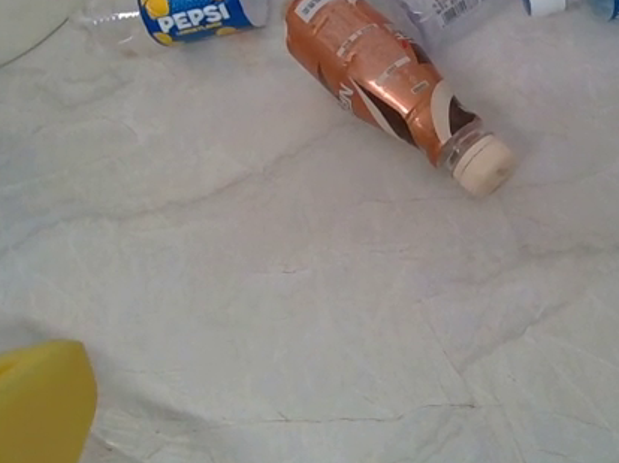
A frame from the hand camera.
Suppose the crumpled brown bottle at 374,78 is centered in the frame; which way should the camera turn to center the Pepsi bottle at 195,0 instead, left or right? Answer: left
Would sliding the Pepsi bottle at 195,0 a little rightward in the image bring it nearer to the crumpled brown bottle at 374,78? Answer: yes
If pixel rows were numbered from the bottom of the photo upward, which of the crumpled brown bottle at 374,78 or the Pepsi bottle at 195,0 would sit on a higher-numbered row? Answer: the Pepsi bottle
